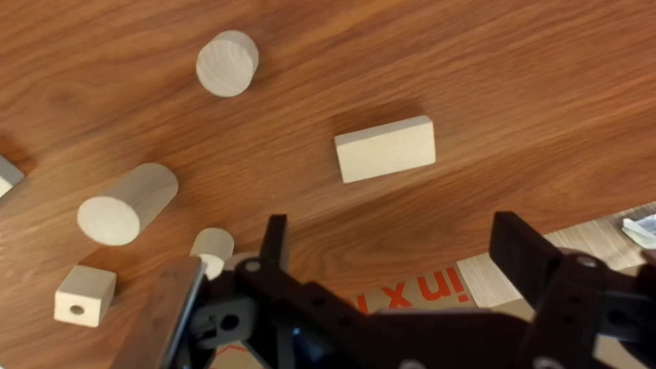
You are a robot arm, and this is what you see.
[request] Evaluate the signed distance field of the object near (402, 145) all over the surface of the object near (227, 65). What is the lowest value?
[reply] 64 millimetres
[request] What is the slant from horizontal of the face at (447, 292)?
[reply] 71 deg
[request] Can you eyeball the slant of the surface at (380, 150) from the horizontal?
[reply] 0 deg
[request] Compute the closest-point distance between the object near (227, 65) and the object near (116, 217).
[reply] 70 millimetres
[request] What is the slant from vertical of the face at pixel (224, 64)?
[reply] 89 deg
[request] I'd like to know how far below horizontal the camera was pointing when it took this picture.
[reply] 60 deg
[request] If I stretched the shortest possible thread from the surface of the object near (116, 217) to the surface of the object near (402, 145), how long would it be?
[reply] 109 millimetres
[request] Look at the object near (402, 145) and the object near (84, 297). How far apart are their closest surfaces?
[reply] 193 millimetres
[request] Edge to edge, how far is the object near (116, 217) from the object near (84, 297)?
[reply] 88 millimetres
